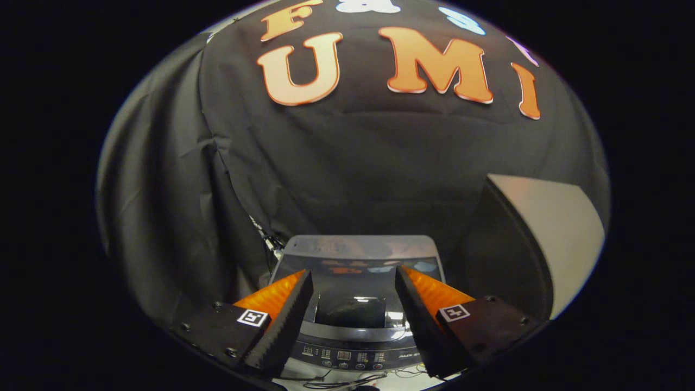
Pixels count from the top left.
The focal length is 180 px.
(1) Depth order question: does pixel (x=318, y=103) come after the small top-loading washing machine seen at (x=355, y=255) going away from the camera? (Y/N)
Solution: Y
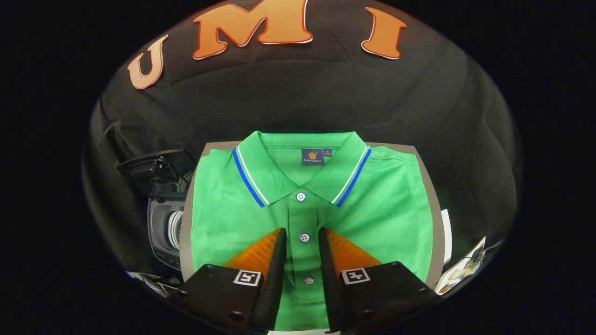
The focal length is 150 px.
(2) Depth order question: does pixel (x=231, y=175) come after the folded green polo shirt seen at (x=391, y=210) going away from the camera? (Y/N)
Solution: Y
